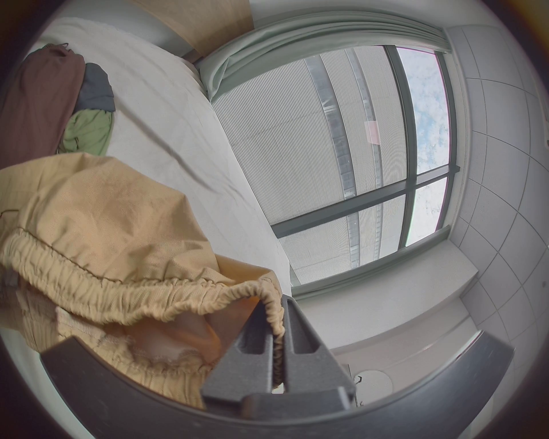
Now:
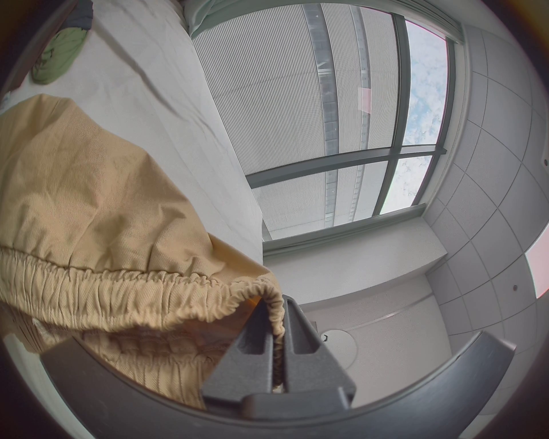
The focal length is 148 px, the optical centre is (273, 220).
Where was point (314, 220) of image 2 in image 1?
[340, 261]
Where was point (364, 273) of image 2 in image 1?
[397, 309]
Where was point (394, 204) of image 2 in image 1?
[419, 232]
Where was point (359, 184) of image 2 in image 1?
[381, 220]
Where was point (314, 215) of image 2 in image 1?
[341, 256]
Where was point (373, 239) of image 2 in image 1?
[402, 271]
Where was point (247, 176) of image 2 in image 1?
[272, 225]
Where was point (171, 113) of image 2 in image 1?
[207, 190]
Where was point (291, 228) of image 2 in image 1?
[319, 271]
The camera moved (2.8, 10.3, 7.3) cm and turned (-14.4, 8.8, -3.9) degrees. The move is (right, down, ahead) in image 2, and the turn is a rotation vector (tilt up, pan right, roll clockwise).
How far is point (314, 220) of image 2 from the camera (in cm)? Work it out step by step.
In image 1: (340, 261)
Lens distortion: too large to triangulate
Estimated depth: about 190.7 cm
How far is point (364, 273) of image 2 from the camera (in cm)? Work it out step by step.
In image 1: (397, 309)
Lens distortion: too large to triangulate
Estimated depth: about 167.4 cm
